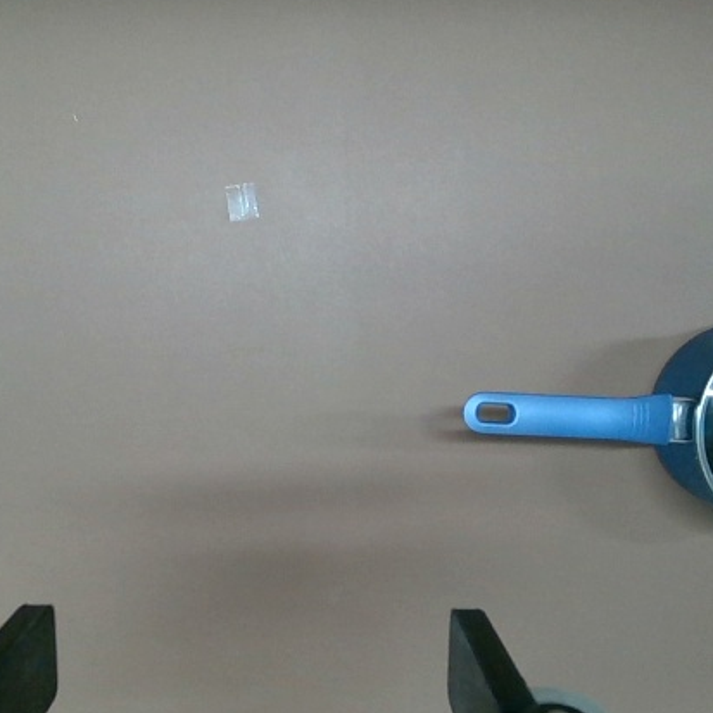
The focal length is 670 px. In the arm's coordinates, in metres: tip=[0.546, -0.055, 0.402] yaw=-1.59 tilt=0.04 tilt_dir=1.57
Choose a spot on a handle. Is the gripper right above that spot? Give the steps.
Handle: pixel (639, 420)
Going straight down, the gripper lands at: (304, 398)
Gap right in the picture ≈ 0.245 m
Gap up in the picture ≈ -0.007 m
Picture right, in the arm's axes = (cos(yaw), sin(yaw)) = (cos(-1.59), sin(-1.59)) = (-0.019, -1.000)
Picture up, in the arm's axes = (-sin(yaw), cos(yaw)) = (1.000, -0.019)
Move = gap right · picture right + gap up · picture up = 0.245 · (-0.019, -1.000) + (-0.007) · (1.000, -0.019) = (-0.012, -0.245) m
Goal = tip + move = (0.546, -0.055) + (-0.012, -0.245) = (0.534, -0.300) m
Distance to move = √((-0.012)² + (-0.245)²) = 0.245 m
Lined up (within 0.02 m)? 0.245 ≥ 0.02, so no
